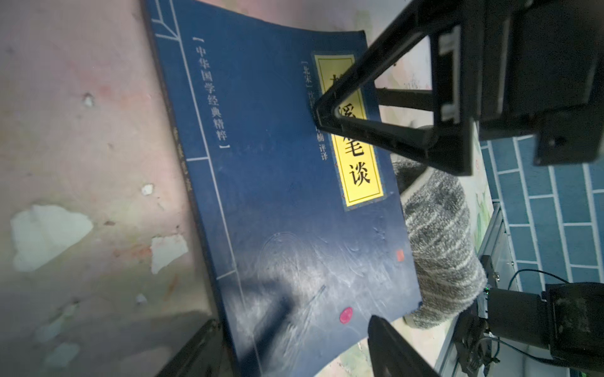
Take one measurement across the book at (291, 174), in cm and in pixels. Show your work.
True size ≈ 18.2 cm
Edge pixels: (252, 18), (337, 356)
Size in the image = √((337 − 252)² + (356 − 18)²) = 349 px
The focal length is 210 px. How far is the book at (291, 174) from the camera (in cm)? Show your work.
Distance from the camera = focal length × true size / size in the image = 210 × 18.2 / 349 = 11.0 cm
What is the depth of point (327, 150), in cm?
13.2
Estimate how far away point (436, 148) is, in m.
0.089
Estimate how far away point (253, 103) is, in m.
0.110
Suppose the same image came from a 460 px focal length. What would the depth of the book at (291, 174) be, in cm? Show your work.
Distance from the camera = focal length × true size / size in the image = 460 × 18.2 / 349 = 24.0 cm
